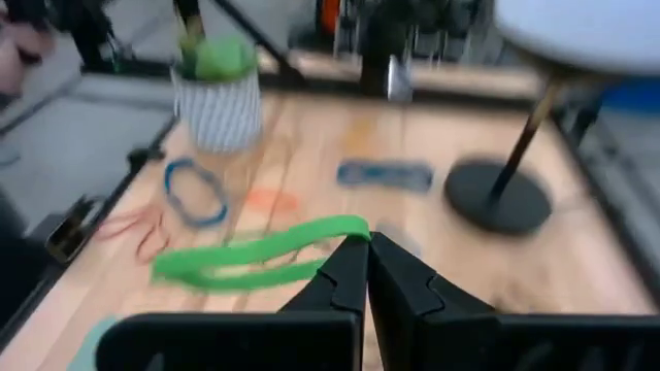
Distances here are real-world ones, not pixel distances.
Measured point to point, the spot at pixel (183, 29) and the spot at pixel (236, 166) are 220 millimetres apart.
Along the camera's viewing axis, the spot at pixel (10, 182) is 1715 millimetres out.
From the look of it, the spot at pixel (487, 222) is 450 millimetres from the camera.
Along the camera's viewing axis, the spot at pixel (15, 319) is 363 millimetres out.
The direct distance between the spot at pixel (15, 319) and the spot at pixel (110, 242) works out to 117 millimetres.
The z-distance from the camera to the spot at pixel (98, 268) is 409 millimetres.
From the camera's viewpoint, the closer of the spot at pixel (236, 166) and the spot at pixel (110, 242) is the spot at pixel (110, 242).
